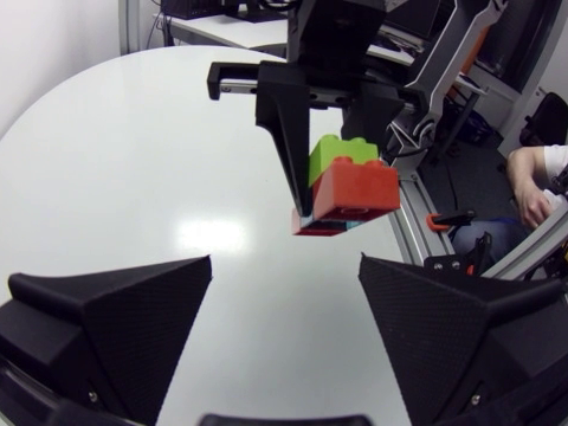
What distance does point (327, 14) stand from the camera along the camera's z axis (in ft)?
0.40

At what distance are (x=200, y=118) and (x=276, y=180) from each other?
21.9 centimetres

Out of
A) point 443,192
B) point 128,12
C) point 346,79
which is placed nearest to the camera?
point 346,79

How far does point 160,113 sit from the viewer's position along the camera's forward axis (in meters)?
0.49

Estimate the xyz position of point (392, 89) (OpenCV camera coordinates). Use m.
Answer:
(0.075, -0.083, 0.159)

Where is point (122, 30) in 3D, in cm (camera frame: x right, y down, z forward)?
(-52.7, -57.7, 60.0)

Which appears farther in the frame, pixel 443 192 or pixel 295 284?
pixel 443 192

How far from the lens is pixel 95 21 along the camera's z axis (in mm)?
630

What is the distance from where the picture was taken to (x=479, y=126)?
6.732 feet

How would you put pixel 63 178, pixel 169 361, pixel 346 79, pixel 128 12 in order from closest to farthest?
pixel 169 361 → pixel 346 79 → pixel 63 178 → pixel 128 12

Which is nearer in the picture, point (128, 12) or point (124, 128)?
point (124, 128)

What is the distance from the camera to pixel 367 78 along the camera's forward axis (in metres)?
0.16

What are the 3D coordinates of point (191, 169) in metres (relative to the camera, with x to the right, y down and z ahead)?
(-0.151, -0.068, 0.414)

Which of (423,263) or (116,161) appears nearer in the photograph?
(423,263)

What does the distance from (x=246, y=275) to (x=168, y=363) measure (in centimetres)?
25.6

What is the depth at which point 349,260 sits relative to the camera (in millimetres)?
365

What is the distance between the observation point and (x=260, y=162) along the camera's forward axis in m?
0.45

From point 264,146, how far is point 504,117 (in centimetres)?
356.9

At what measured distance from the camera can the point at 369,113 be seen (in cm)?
15.1

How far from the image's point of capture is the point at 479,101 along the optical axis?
222.8 cm

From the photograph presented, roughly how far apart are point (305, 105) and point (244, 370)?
0.26 metres

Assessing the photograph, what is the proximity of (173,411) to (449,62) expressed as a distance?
1.900 ft

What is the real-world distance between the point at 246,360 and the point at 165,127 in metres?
0.43
